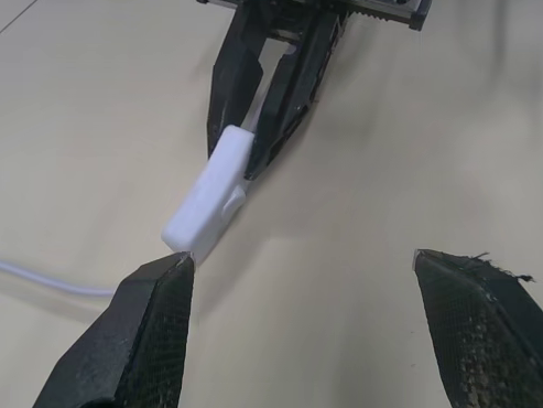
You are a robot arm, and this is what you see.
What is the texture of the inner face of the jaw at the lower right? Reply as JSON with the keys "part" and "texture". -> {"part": "inner face of lower right jaw", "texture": "rough, fine grid-like"}
Are the camera and the spot at column 14, row 286 more than 50 centimetres apart? Yes or no? -> No
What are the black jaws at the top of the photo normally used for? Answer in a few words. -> Gripping and holding objects
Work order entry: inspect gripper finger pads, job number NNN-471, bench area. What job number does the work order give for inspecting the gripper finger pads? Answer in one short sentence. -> The job number is NNN-471.
Depth-wise, which is further back, the spot at column 271, row 23 or the spot at column 102, row 352? -> The spot at column 271, row 23
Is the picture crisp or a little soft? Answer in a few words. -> A little soft
what depth is the point near column 209, row 193 at -> 18 centimetres
Range to the spot at column 148, row 369? -> 7 centimetres
